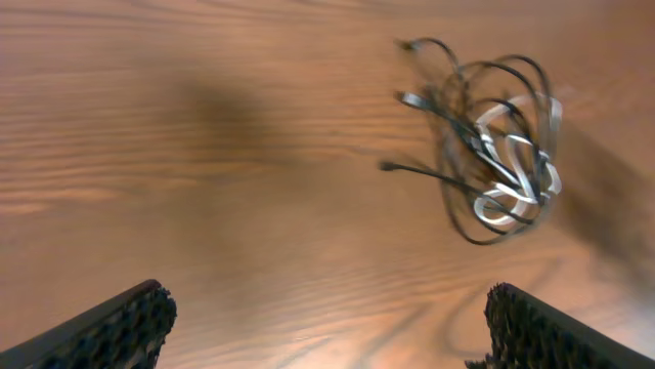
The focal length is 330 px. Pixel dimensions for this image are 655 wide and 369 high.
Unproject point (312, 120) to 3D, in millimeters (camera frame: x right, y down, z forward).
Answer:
(-21, -75, 389)

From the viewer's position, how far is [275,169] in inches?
14.22

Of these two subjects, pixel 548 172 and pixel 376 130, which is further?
pixel 548 172

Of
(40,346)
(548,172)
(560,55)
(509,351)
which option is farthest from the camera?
(560,55)

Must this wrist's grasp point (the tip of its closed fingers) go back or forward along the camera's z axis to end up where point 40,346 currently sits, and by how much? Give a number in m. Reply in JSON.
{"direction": "back", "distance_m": 0.034}

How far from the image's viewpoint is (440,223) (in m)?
0.39

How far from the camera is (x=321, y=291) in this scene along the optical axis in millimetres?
335

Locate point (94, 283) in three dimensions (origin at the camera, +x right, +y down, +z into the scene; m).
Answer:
(-0.210, 0.088, 0.293)

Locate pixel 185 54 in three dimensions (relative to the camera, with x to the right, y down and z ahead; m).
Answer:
(-0.165, -0.148, 0.377)

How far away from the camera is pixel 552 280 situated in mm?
398

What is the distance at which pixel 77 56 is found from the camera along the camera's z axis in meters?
0.35

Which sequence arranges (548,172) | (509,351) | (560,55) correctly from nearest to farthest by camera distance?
1. (509,351)
2. (548,172)
3. (560,55)

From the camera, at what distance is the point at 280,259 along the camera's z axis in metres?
0.34

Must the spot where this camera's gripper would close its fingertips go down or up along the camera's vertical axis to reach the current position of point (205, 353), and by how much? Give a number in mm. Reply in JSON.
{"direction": "down", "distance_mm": 117}

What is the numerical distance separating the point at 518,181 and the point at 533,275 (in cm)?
11.3

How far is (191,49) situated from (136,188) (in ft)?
0.56

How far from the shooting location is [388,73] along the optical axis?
0.43 m

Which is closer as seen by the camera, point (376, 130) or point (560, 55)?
point (376, 130)

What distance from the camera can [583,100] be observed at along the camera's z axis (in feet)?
1.65

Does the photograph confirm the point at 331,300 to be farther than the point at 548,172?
No

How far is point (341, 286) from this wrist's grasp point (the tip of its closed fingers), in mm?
256

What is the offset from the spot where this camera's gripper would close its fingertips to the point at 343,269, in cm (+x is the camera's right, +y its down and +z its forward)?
(1.5, 5.4, 25.1)

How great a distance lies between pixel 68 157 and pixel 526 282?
511 mm

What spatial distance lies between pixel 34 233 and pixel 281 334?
241 mm

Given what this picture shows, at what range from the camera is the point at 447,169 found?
0.41m

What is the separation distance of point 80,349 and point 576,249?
510mm

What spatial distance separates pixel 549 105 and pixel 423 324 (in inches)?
14.56
